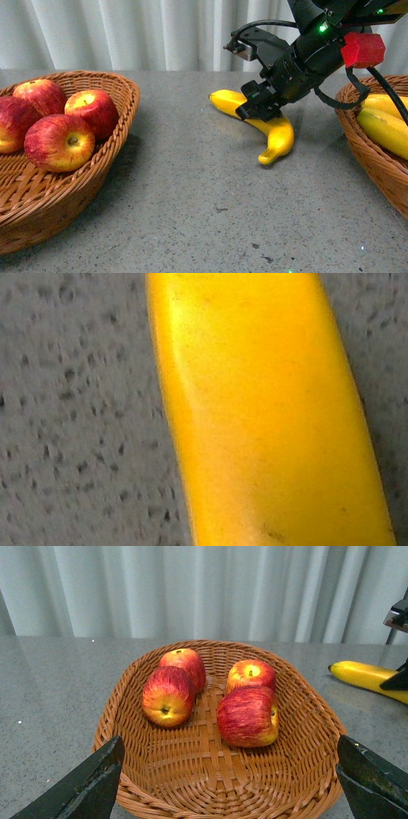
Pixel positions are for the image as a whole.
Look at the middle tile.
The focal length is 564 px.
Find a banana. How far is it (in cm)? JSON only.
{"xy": [281, 513], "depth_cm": 7.9}
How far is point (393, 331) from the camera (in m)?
0.135
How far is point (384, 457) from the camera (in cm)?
13.0
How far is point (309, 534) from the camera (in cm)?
7.9
